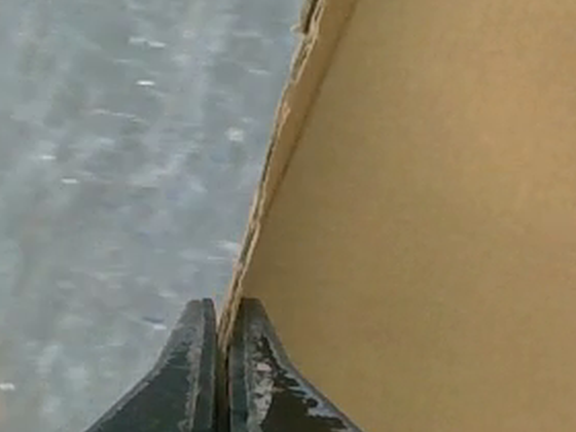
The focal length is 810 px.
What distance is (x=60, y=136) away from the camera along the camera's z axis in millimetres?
452

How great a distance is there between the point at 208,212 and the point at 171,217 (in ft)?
0.076

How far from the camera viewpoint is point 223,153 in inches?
15.33

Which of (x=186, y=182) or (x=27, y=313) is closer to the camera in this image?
(x=186, y=182)

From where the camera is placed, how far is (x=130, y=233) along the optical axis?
16.30 inches

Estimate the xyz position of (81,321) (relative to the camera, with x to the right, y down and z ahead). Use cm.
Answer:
(-11.1, 5.7, 42.4)

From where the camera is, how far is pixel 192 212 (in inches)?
15.50

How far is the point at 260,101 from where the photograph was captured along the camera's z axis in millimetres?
382

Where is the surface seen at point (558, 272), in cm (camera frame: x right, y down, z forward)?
(6.1, 1.3, 18.7)

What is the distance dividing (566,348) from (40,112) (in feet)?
1.171

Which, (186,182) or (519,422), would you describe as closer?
(519,422)

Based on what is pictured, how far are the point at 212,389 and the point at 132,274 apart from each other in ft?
1.035

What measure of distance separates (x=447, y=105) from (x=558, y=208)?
35 mm

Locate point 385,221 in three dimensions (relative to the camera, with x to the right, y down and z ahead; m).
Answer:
(0.021, 0.001, 0.178)

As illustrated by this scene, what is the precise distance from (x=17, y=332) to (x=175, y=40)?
188 millimetres

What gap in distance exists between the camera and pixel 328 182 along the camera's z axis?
0.175 m

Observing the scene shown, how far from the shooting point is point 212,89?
398 mm

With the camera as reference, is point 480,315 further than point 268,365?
Yes

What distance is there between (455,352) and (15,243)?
338mm

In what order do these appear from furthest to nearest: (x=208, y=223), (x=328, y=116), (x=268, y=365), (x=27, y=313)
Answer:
(x=27, y=313) > (x=208, y=223) > (x=328, y=116) > (x=268, y=365)

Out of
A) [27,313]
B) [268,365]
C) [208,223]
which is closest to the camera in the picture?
[268,365]

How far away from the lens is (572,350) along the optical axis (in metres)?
0.191

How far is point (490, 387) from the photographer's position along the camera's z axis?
0.618ft
